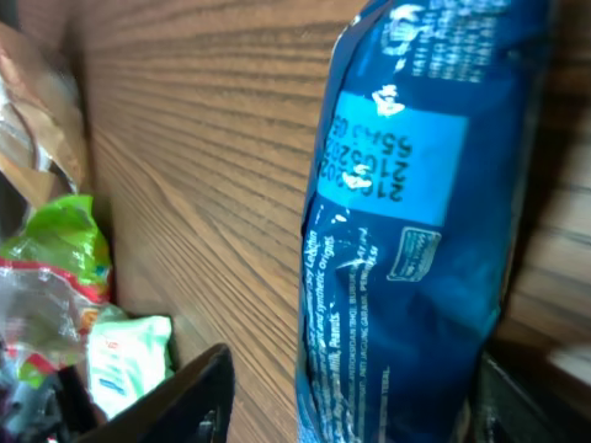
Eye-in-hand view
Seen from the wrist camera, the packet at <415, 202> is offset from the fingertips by 1cm right.
